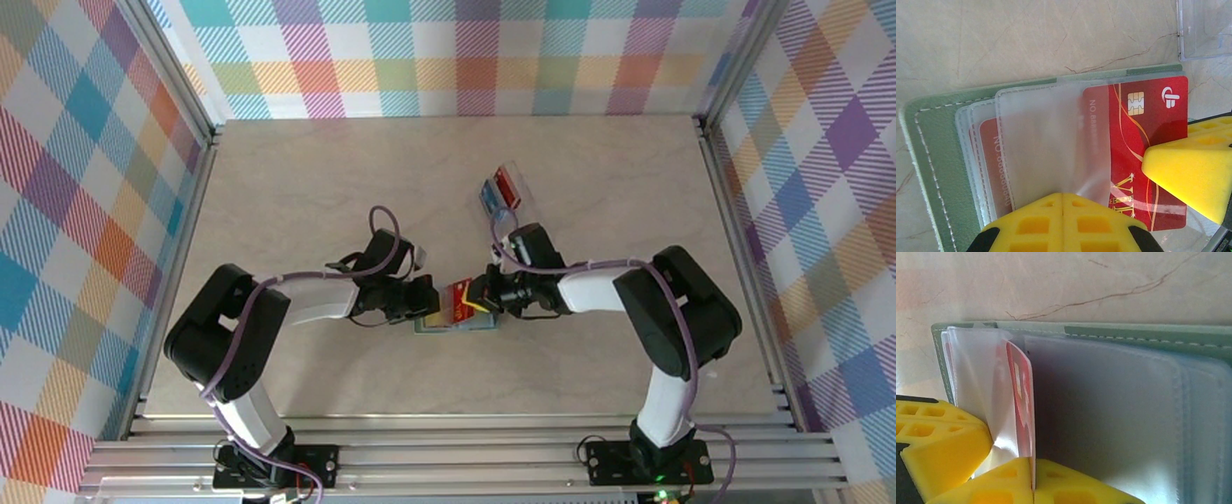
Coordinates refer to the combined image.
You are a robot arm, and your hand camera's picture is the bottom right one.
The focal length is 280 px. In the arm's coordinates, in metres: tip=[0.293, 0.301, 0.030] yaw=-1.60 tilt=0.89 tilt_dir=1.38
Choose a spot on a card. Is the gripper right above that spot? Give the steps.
Card: at (1021, 395)
Spot straight below the gripper: (1067, 454)
Error right in the image ≈ -0.016 m
Error up in the image ≈ 0.021 m
Image right, in the arm's axes = (cos(yaw), sin(yaw)) = (cos(-1.60), sin(-1.60)) = (-0.029, -1.000)
Image up, in the arm's axes = (-sin(yaw), cos(yaw)) = (1.000, -0.029)
Move = error right · image right + error up · image up = -0.016 · (-0.029, -1.000) + 0.021 · (1.000, -0.029) = (0.021, 0.015) m
Goal = tip + move = (0.293, 0.301) + (0.021, 0.015) = (0.314, 0.316) m
Length of the move = √(0.021² + 0.015²) = 0.026 m
Lined up (within 0.02 m)? 0.026 ≥ 0.02, so no
